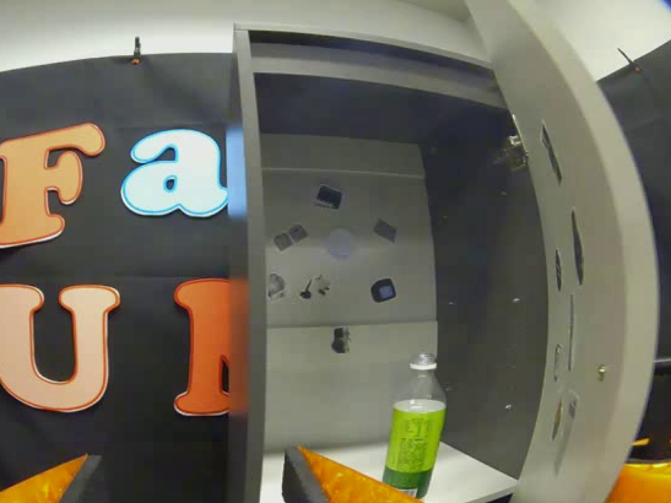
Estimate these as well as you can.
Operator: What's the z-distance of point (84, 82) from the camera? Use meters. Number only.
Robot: 0.757
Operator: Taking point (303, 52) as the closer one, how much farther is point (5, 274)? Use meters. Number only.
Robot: 0.158
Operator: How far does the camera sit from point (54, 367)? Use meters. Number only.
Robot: 0.595
